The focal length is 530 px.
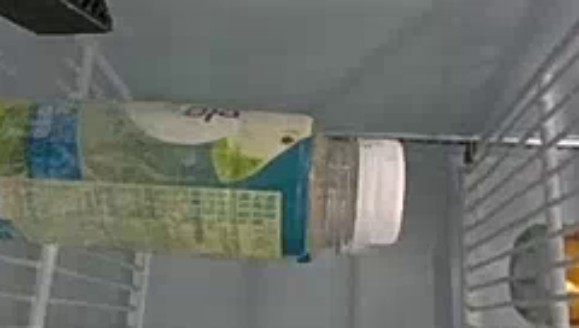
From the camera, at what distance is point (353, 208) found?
18.0 centimetres

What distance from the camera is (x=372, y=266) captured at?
18.53 inches

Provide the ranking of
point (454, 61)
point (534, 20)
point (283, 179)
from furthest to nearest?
1. point (454, 61)
2. point (534, 20)
3. point (283, 179)

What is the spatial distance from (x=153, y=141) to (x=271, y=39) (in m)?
0.168

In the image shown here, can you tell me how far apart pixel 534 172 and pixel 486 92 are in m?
0.130

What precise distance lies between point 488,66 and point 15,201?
0.285m

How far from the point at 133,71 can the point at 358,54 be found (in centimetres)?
15.9

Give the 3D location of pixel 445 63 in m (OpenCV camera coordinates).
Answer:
(0.101, -0.065, 0.342)

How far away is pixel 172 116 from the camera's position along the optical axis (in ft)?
0.609

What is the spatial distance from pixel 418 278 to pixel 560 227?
0.660ft

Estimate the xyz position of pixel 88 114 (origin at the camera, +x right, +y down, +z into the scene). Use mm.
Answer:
(-70, -17, 186)

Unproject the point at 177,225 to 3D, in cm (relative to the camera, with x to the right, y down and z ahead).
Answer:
(-3.9, 2.1, 18.1)

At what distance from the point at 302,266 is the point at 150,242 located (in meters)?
0.299

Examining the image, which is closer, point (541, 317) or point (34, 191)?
point (34, 191)

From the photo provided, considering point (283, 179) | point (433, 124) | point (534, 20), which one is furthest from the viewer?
point (433, 124)

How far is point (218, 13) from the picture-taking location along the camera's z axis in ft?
0.996

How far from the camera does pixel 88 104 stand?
19.0 centimetres

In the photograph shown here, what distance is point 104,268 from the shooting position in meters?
0.437

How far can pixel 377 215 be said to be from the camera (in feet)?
0.591

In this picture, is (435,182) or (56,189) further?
(435,182)

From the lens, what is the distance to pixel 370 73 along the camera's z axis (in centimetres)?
36.0

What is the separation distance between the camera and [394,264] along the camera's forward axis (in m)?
0.471
